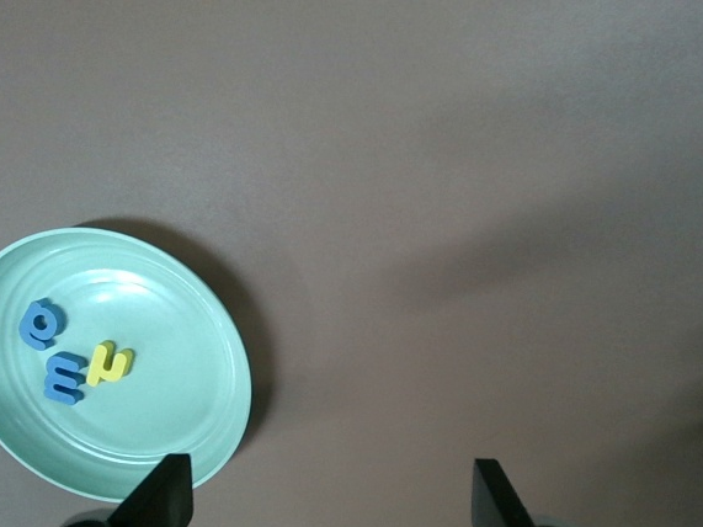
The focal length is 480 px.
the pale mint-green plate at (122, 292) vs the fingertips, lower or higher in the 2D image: Higher
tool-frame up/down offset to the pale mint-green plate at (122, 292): Up: 54 mm
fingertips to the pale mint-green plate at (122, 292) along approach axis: 161 mm
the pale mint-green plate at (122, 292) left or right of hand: Left
